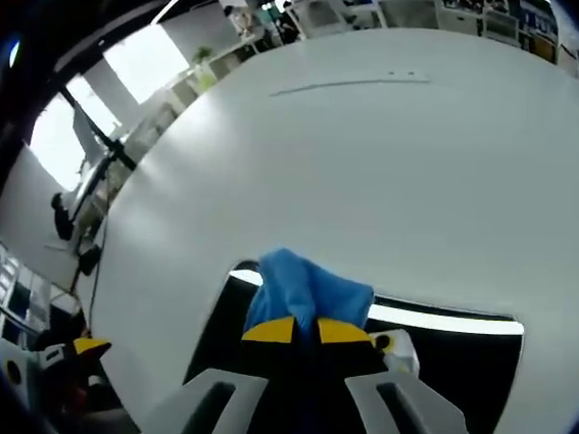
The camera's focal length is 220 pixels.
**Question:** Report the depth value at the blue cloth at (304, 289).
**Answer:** ~115 mm

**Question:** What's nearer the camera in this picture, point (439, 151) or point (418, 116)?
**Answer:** point (439, 151)

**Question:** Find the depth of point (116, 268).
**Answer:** ~279 mm

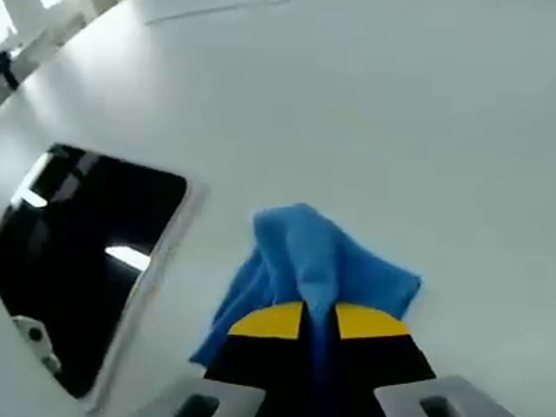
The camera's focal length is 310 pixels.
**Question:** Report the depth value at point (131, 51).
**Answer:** ~382 mm

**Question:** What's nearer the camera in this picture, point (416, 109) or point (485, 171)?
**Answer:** point (485, 171)

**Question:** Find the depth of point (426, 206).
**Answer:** ~147 mm

